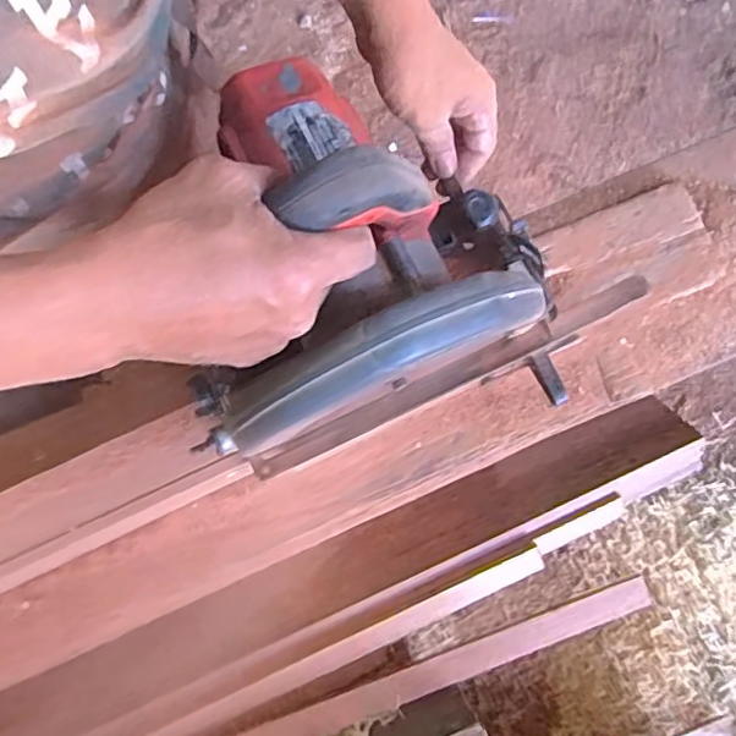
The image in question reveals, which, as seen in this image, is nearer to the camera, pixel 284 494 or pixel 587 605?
pixel 284 494

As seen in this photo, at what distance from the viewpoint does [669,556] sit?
110.8 centimetres

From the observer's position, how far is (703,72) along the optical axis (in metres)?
1.48

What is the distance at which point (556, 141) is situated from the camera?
1.39m

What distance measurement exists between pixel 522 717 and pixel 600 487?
0.35m

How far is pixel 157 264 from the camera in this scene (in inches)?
12.25

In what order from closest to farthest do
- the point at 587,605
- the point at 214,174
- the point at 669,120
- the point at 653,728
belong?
the point at 214,174
the point at 587,605
the point at 653,728
the point at 669,120

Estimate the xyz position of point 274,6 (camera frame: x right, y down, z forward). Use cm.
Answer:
(-19.3, -74.6, 144.2)

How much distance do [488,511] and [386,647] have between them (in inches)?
7.76

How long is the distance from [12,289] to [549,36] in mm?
1461

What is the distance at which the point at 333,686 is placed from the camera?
777 millimetres

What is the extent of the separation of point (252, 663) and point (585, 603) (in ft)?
1.28

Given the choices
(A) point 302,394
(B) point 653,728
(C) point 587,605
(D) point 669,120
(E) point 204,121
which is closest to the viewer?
(A) point 302,394

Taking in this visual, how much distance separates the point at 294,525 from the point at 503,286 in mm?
339

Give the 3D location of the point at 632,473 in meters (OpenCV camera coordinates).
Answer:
(0.299, 0.119, 0.789)

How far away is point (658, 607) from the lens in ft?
3.31

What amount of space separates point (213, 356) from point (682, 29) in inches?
61.26

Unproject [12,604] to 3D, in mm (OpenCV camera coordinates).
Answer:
(-302, 201, 593)

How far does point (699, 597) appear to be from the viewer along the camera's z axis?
108.7cm

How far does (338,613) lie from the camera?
83.4 cm

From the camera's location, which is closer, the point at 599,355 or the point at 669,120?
the point at 599,355

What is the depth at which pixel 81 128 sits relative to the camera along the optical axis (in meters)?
0.36

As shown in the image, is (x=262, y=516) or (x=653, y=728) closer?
(x=262, y=516)
